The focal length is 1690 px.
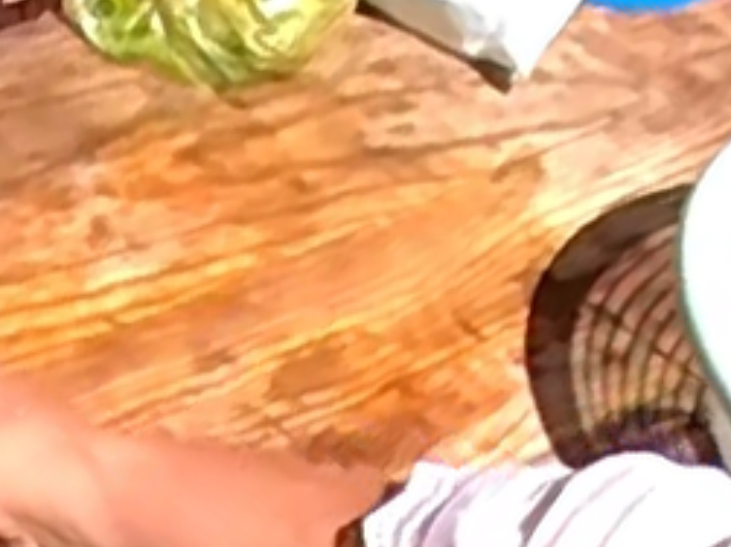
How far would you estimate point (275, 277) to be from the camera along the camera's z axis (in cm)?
91.7

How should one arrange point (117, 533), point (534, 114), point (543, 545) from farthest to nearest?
point (534, 114), point (117, 533), point (543, 545)

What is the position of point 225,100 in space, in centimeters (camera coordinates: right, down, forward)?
(-8.4, -10.4, 101.1)

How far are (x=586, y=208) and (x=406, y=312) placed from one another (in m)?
0.155

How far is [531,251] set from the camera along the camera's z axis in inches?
38.21

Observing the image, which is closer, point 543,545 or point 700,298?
point 543,545

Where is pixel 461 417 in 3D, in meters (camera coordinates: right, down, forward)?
(0.048, 0.073, 0.871)

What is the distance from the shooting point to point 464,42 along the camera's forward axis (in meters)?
1.074

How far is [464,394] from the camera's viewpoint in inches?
34.67

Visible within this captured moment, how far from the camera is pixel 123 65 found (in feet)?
3.317

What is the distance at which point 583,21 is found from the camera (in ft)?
3.728

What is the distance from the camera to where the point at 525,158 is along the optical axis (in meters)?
1.038

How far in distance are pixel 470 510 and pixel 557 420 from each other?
458 millimetres

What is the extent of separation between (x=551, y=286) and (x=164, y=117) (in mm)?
246

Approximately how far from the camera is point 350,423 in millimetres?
850

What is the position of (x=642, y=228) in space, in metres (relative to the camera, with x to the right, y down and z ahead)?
(0.159, -0.027, 1.007)

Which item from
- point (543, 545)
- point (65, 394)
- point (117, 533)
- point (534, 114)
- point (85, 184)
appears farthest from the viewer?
point (534, 114)

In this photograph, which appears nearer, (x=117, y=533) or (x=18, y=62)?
(x=117, y=533)

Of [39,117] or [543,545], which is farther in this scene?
[39,117]

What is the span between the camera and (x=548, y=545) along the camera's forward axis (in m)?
0.411

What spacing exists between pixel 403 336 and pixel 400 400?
4.6cm

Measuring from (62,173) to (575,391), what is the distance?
0.306 m

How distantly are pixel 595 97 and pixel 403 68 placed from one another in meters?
0.130
